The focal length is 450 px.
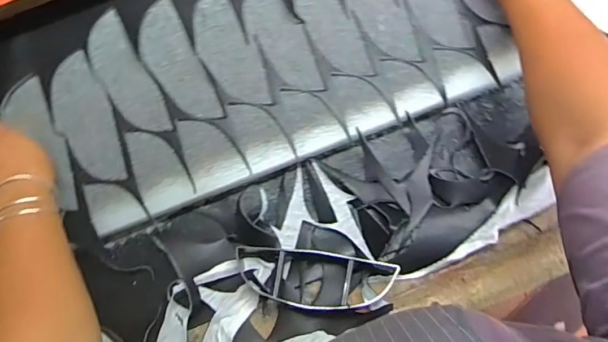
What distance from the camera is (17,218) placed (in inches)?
17.03

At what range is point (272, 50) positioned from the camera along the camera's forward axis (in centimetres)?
55.1

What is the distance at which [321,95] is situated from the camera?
543 mm

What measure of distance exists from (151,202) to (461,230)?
35.7 cm

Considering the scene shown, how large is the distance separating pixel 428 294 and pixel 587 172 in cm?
22.1

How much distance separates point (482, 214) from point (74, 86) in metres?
0.505

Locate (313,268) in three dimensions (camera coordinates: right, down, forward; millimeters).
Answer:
(11, 113, 524)

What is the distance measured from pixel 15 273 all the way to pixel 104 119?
0.209 m

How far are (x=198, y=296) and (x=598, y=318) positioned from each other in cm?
38.0

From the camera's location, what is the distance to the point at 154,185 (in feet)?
1.723

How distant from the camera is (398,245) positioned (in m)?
0.522

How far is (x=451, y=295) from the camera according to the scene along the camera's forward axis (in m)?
0.482

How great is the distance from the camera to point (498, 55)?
1.780 ft

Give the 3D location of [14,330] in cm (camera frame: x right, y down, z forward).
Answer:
(-23.8, 13.2, 37.0)

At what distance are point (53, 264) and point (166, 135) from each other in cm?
18.9

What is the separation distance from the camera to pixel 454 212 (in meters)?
0.525

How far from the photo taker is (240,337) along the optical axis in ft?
1.630

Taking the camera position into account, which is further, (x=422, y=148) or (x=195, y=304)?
(x=422, y=148)

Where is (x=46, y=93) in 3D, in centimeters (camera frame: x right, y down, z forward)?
(-31.1, -9.4, 54.5)

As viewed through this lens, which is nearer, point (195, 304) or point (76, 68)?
point (195, 304)
